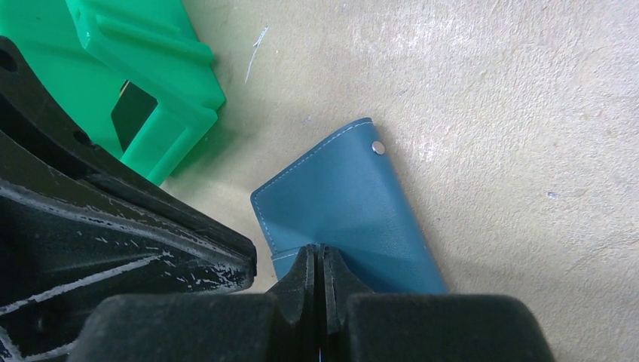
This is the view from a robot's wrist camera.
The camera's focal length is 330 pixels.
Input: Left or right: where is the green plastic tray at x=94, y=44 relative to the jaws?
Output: Hmm, left.
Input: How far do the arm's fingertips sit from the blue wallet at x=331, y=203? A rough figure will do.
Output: It measures 2 cm.
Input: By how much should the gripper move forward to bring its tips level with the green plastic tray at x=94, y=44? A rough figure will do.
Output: Roughly 7 cm ahead of the tips.
